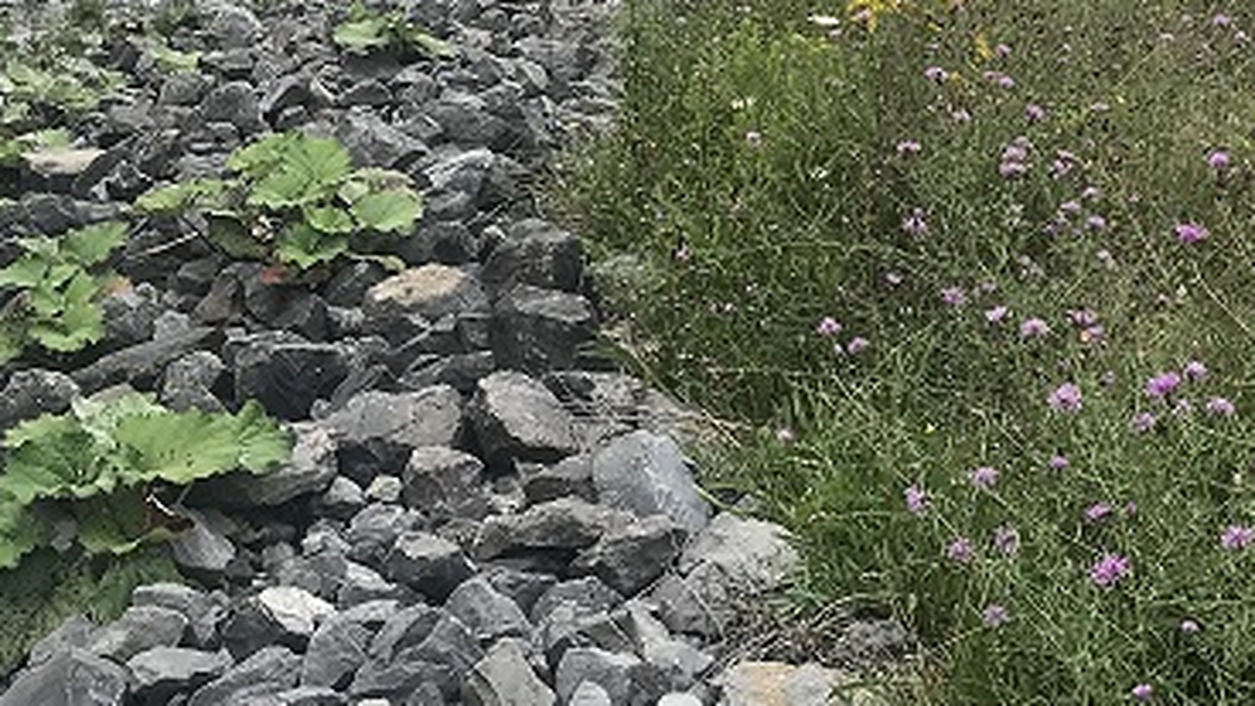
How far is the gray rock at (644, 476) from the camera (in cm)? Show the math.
Edge pixels: (595, 494), (705, 495)
Physical size ≈ 21.6 cm
Apparent size = √((705 - 595)² + (495 - 494)²) = 110 px
Focal length ≈ 2050 px
Depth = focal length · physical size / apparent size = 2050 · 21.6 / 110 = 402.5 cm
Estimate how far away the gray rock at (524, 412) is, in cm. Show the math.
Edge pixels: (471, 421), (576, 421)
Physical size ≈ 21.9 cm
Apparent size = 576 - 471 = 105 px
Depth = focal length · physical size / apparent size = 2050 · 21.9 / 105 = 427.6 cm
